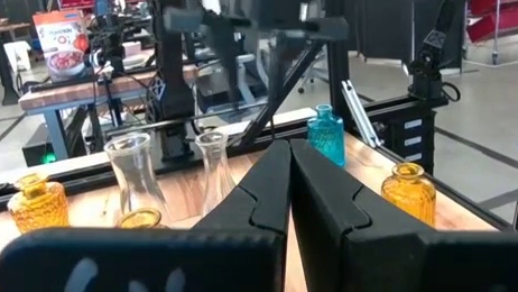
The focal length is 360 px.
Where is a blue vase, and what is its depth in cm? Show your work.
Position in the image: (325, 125)
Edges: (307, 136), (342, 134)
Apparent span = sqrt((342 - 307)**2 + (136 - 134)**2) = 35 px
Physical span ~ 6.2 cm
Depth = focal length * physical span / apparent span = 360 * 6.2 / 35 = 63.8 cm
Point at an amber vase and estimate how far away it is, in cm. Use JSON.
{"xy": [407, 188], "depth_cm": 42.5}
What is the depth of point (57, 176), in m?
0.712
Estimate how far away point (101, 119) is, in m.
2.638
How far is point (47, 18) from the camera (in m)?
1.656
